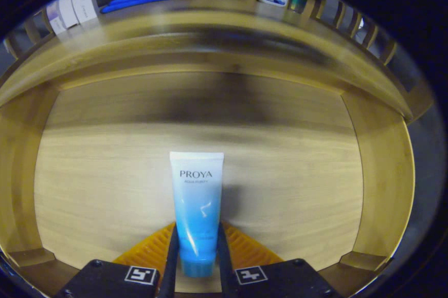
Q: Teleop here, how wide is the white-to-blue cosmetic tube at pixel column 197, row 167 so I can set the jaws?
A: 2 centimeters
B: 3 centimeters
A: B: 3 centimeters
